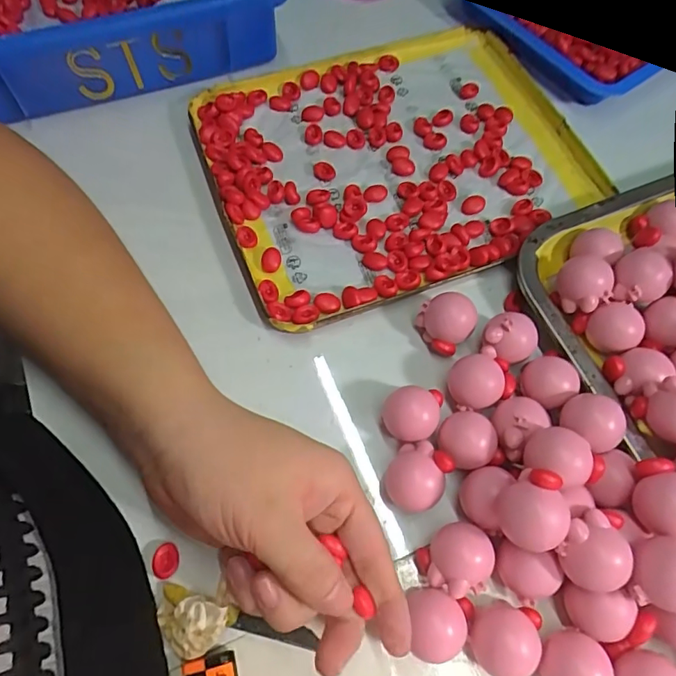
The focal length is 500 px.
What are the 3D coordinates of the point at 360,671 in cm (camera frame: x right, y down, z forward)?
(1.0, 15.4, 23.2)

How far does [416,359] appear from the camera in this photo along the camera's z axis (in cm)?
29.4

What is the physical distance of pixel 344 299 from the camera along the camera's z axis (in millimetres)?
300

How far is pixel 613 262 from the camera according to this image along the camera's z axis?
293 mm

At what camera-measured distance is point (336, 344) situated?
29.5cm

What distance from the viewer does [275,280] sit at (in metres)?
0.306

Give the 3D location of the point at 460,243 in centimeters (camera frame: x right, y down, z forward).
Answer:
(7.7, -5.9, 31.5)

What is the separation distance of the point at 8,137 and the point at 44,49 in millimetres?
109

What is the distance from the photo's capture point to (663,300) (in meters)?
0.282

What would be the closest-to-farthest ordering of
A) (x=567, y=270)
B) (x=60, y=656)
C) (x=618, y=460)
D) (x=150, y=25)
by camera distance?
(x=60, y=656)
(x=618, y=460)
(x=567, y=270)
(x=150, y=25)

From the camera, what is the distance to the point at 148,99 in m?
0.374

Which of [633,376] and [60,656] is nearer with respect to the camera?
[60,656]

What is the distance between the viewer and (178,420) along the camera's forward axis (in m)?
0.204

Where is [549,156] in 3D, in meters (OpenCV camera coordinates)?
(0.152, -0.130, 0.359)

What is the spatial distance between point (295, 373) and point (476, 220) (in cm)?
15.7

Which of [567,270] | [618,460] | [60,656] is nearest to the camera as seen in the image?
[60,656]

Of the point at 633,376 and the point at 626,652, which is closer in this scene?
the point at 626,652

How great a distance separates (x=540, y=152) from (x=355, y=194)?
142 millimetres

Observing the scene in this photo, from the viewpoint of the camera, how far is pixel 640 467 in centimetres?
23.6

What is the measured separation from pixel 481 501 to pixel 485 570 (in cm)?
3.0

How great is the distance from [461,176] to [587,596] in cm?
25.7

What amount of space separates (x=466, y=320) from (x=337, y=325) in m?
0.074

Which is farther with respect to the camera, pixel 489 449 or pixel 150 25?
pixel 150 25
